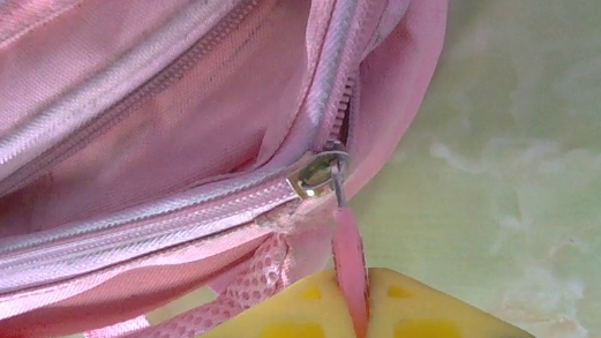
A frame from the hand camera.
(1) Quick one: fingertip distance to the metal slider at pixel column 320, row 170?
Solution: Roughly 28 mm.
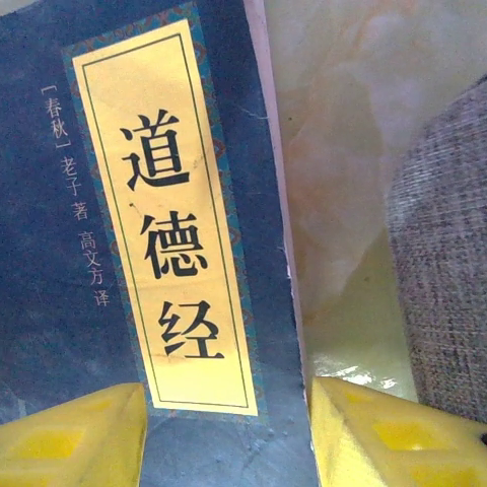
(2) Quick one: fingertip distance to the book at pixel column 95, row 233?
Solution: Roughly 54 mm.
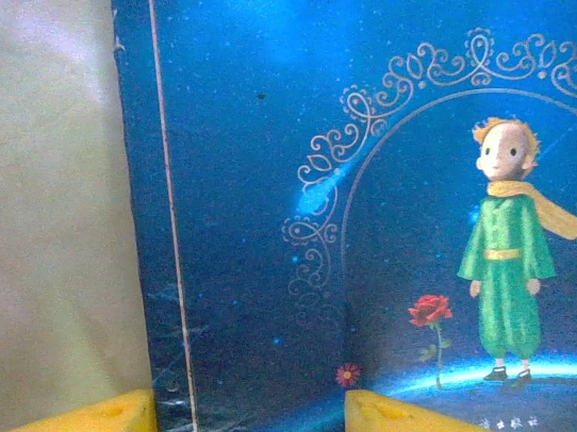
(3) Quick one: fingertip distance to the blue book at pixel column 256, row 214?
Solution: Roughly 39 mm.
